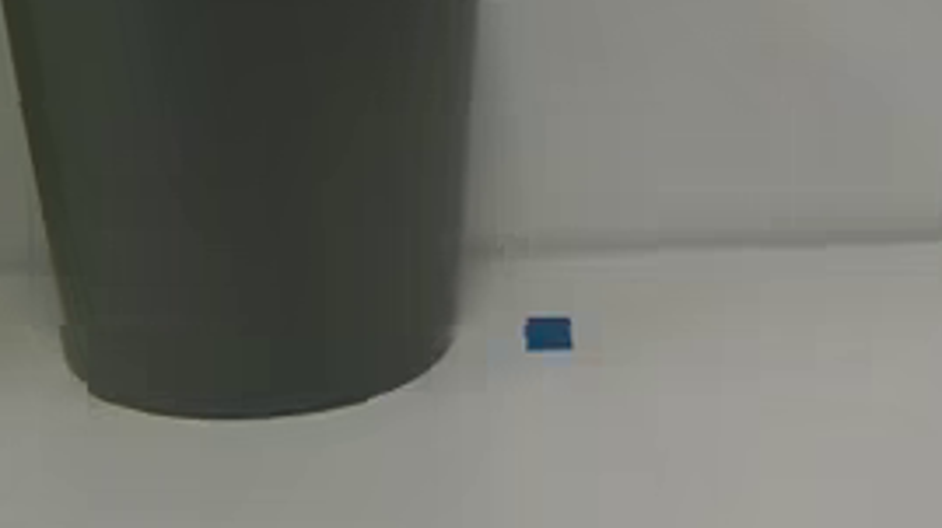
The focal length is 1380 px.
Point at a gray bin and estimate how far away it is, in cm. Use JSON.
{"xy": [243, 82], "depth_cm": 46.4}
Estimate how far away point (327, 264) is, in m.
0.493
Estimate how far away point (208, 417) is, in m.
0.502
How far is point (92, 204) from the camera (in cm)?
49.1
